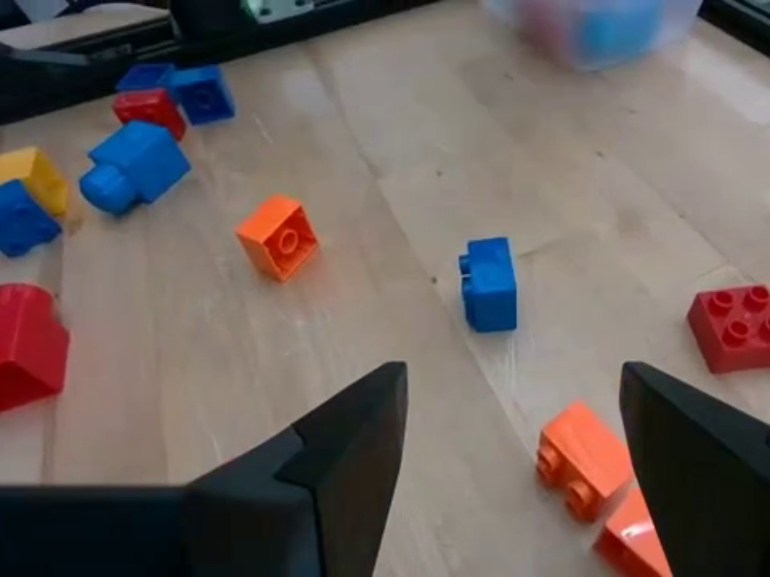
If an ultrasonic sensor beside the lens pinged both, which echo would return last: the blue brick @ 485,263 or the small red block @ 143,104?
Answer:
the small red block
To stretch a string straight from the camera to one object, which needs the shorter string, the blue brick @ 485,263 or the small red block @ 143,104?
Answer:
the blue brick
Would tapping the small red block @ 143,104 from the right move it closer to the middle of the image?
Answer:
no
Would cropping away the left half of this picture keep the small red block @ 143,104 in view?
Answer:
no
